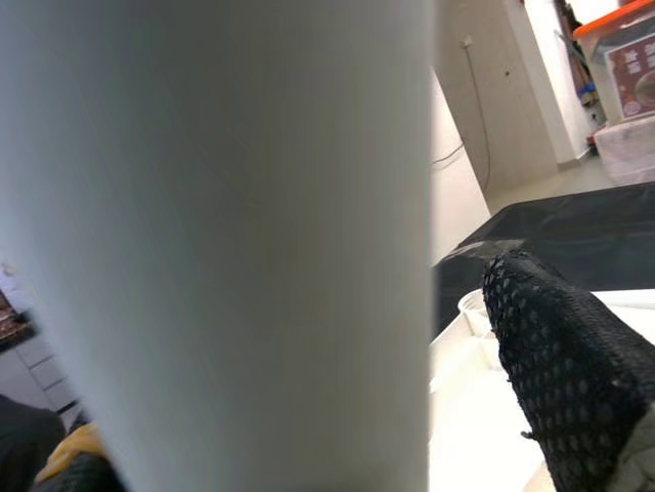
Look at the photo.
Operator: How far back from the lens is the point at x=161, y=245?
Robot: 7.7 cm
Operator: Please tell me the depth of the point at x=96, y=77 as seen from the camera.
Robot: 6.8 cm
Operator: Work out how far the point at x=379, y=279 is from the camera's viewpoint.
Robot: 7.0 cm
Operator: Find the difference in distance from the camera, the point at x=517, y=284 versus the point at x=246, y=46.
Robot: 2.1 cm
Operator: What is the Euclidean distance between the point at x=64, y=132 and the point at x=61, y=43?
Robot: 1.4 cm
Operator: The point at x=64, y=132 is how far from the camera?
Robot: 7.1 cm
